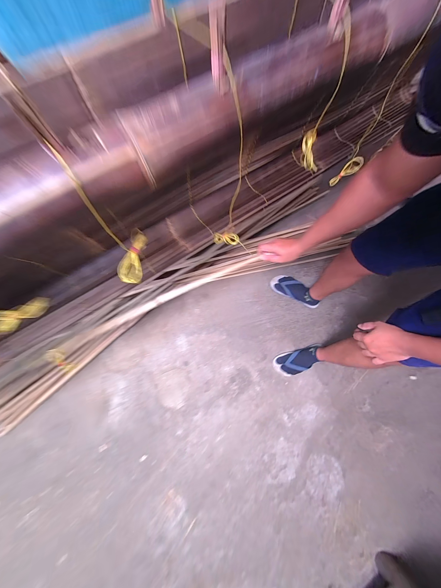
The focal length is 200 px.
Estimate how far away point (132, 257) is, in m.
0.33
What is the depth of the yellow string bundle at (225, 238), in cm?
50.0
